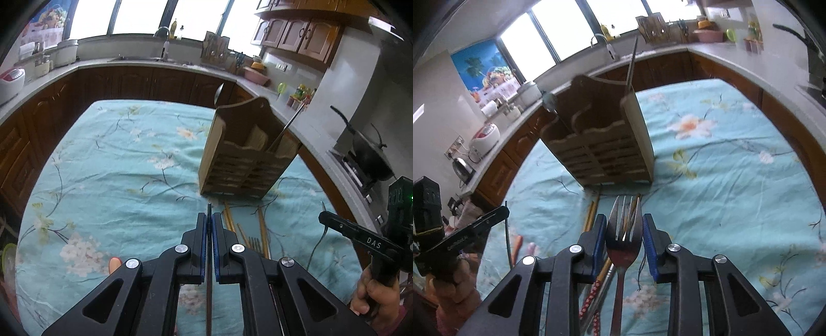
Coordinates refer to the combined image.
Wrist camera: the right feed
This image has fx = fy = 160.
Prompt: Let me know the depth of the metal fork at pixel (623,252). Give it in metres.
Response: 0.103

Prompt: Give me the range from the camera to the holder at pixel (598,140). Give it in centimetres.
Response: 20.3

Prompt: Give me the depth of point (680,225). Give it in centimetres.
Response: 18.9

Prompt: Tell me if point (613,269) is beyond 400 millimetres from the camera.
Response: no

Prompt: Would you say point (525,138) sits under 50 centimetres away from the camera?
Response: no

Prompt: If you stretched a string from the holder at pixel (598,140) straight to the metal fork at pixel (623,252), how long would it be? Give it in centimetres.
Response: 14.6

